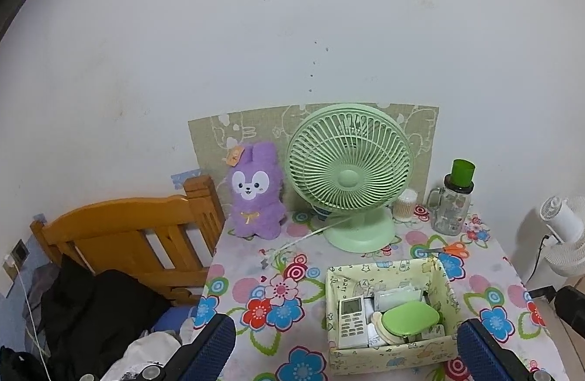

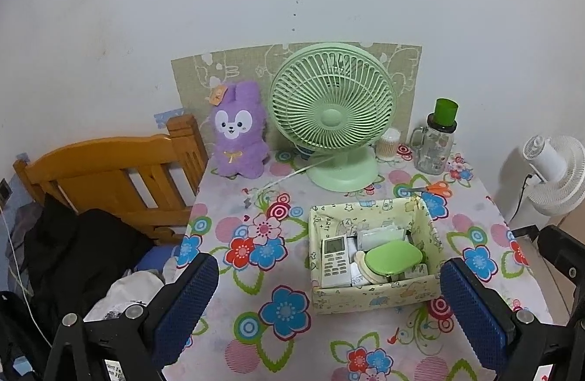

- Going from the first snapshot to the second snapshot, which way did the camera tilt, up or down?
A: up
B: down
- B
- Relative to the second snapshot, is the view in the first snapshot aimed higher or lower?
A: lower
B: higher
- B
